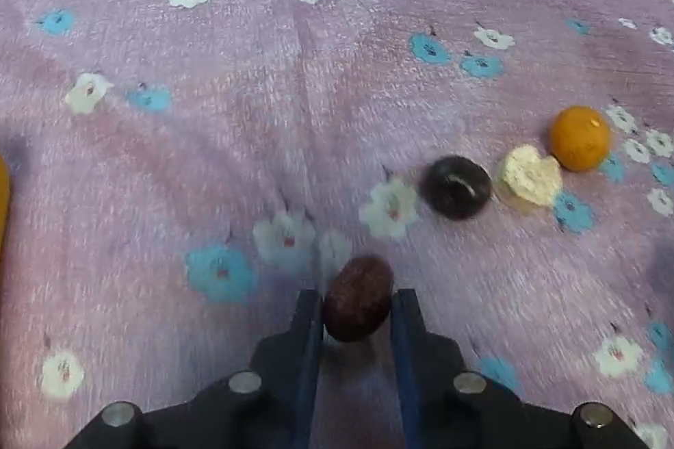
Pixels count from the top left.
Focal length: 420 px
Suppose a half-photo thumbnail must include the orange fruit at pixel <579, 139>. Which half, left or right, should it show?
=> right
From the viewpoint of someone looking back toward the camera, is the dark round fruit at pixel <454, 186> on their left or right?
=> left
